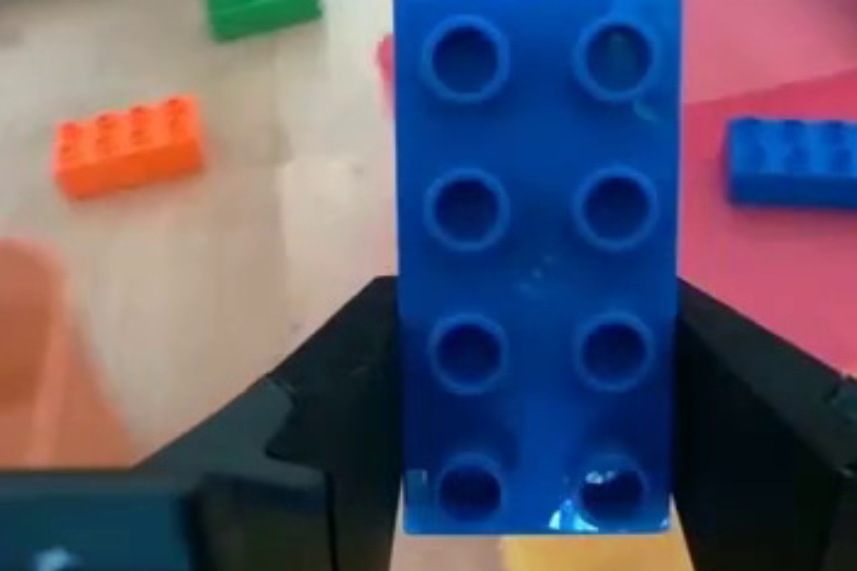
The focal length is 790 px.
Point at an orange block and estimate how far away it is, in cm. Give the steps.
Pixel: (130, 147)
Opposite edges: (55, 166), (202, 129)
Size in the image = sqrt((202 - 55)**2 + (166 - 129)**2) = 152 px
Real size ~ 6.5 cm
Distance from the camera = focal length * real size / size in the image = 790 * 6.5 / 152 = 33.8 cm
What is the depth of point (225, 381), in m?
0.283
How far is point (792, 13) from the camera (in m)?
0.337
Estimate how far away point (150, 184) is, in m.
0.359
